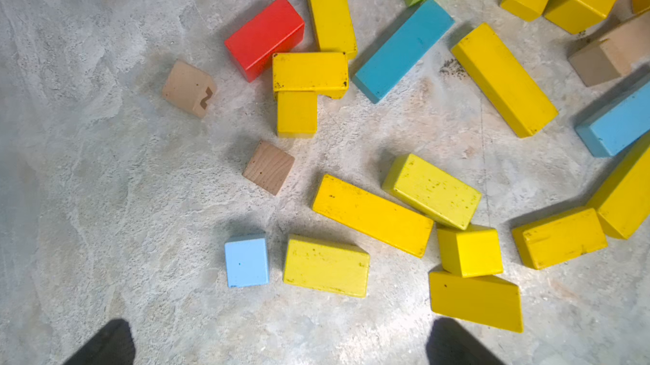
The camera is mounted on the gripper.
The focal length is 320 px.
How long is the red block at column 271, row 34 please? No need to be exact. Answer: close to 0.06 meters
